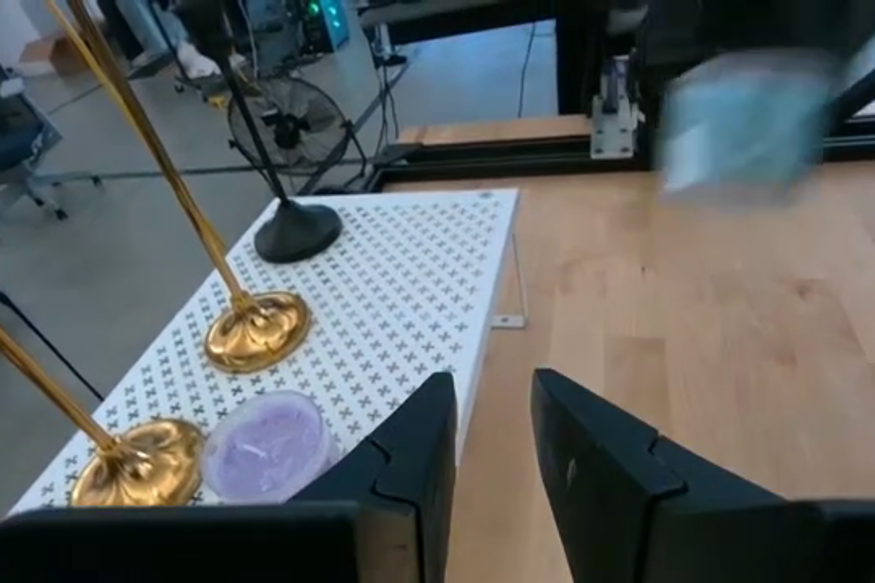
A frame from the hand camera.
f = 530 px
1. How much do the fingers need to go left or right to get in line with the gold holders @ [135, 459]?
left 6.1 in
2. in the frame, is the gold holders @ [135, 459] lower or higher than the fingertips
lower
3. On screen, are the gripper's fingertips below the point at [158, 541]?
no
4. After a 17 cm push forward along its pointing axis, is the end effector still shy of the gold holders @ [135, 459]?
no
